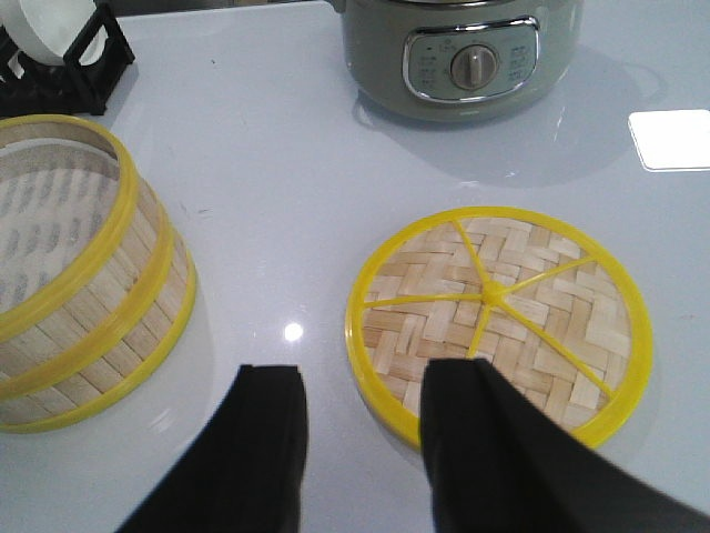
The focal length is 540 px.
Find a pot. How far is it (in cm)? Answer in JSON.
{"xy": [435, 60], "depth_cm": 48.3}
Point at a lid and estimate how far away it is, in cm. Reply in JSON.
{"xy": [506, 285], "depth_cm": 39.8}
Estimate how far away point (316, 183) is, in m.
0.54
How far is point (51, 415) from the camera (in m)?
0.39
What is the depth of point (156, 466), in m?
0.39
